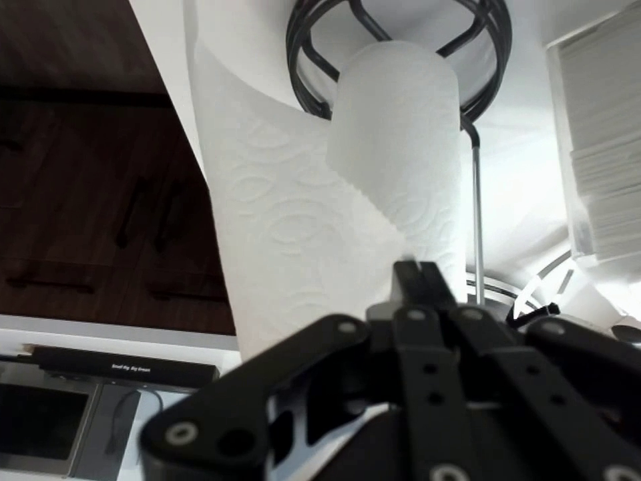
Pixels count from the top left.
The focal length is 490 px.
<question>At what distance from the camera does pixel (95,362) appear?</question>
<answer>about 1.36m</answer>
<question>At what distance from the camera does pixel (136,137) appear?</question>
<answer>about 1.61m</answer>
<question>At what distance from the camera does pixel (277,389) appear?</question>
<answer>about 0.10m</answer>
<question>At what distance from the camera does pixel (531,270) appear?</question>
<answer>about 0.65m</answer>
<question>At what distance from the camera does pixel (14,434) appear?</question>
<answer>about 1.43m</answer>
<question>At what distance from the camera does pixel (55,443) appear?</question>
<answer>about 1.41m</answer>
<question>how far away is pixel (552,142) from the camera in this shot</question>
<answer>about 0.44m</answer>
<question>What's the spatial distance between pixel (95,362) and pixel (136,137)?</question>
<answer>about 0.72m</answer>
